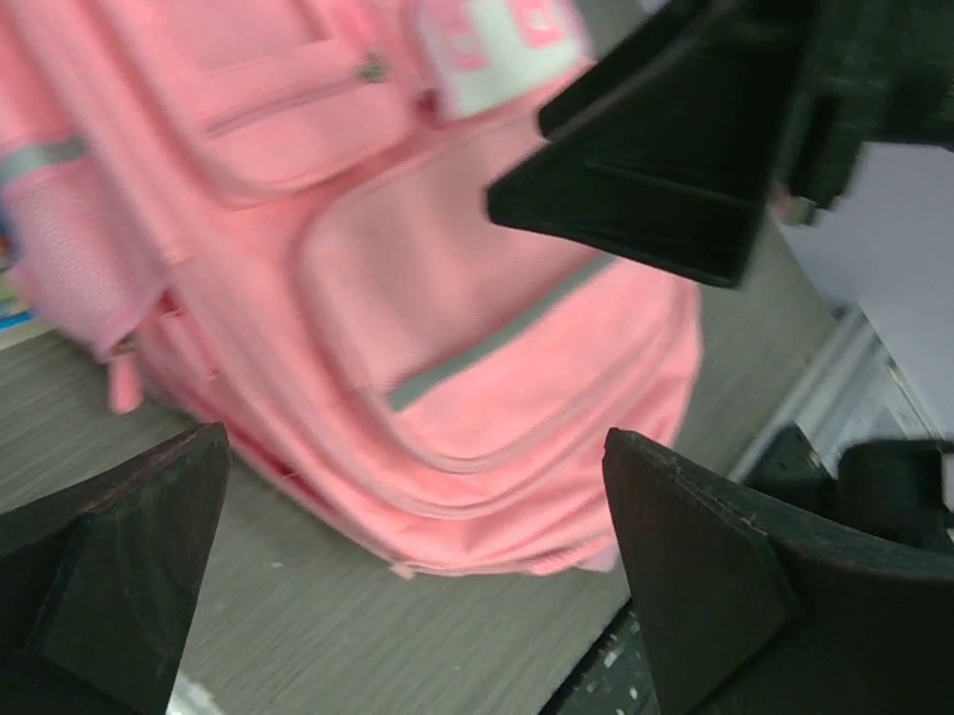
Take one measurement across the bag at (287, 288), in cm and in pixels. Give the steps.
True size: about 36.7 cm
Edges: (21, 288), (696, 288)
Apparent size = 696 - 21 = 675 px
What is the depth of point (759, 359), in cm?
58.8
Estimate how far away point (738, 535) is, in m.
0.086
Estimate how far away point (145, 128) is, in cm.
26.3
